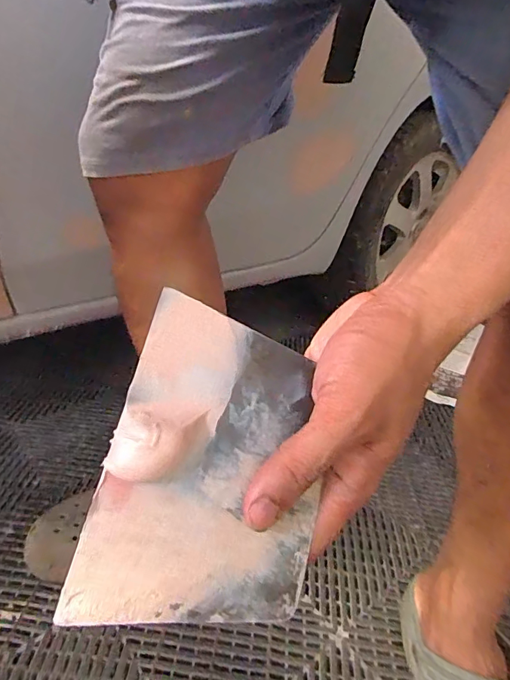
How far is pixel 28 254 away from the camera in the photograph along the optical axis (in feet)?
1.827

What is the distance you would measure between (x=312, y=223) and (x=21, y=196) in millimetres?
539

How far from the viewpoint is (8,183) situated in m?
0.514

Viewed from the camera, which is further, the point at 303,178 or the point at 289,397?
the point at 303,178

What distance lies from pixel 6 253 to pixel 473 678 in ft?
2.196

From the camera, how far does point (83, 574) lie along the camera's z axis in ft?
0.603

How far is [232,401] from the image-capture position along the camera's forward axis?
0.210m

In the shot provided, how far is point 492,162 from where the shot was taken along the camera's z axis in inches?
8.67

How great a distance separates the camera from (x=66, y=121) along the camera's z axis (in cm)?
53.0

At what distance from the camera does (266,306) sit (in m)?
1.053

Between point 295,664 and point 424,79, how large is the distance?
100.5 centimetres

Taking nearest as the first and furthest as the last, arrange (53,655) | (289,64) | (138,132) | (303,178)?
1. (138,132)
2. (289,64)
3. (53,655)
4. (303,178)

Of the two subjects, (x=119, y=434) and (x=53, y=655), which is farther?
(x=53, y=655)

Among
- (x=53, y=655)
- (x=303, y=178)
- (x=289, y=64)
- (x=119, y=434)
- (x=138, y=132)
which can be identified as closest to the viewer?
(x=119, y=434)

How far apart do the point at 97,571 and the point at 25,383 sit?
0.794m

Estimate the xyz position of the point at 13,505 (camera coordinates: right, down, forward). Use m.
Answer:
(-0.346, 0.236, 0.633)

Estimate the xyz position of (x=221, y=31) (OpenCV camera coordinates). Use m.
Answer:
(-0.028, -0.252, 0.361)

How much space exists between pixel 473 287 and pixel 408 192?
3.386 feet

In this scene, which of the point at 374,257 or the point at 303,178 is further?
the point at 374,257

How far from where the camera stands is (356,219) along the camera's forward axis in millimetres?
1012

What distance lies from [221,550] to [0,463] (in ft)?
2.154

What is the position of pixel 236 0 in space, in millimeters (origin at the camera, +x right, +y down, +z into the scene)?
(-15, -274, 357)

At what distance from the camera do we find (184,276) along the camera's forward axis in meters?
0.455
